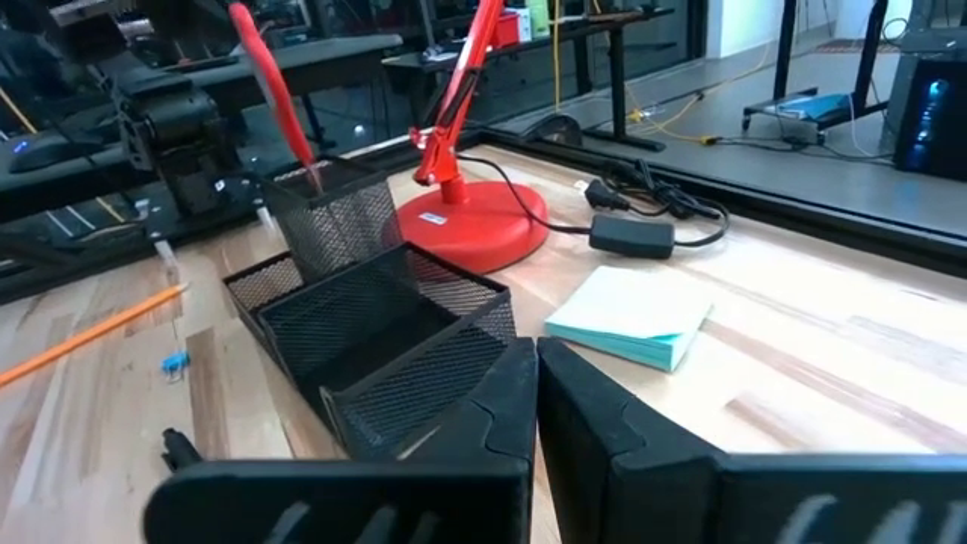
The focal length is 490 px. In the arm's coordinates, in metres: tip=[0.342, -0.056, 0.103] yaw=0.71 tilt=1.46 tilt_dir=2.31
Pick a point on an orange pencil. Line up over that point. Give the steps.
Orange pencil: pixel (35, 363)
Spot straight below the gripper: below the image
Gap right in the image ≈ -0.377 m
Gap up in the image ≈ 0.198 m
Image right, in the arm's axes = (cos(yaw), sin(yaw)) = (cos(0.71), sin(0.71)) = (0.758, 0.652)
Image up, in the arm's axes = (-sin(yaw), cos(yaw)) = (-0.652, 0.758)
Move = gap right × image right + gap up × image up = -0.377 × (0.758, 0.652) + 0.198 × (-0.652, 0.758) = (-0.415, -0.096) m
Goal = tip + move = (0.342, -0.056) + (-0.415, -0.096) = (-0.073, -0.152) m
Distance to move = √((-0.415)² + (-0.096)²) = 0.426 m
Lined up already (within 0.02 m)? 0.426 ≥ 0.02, so no
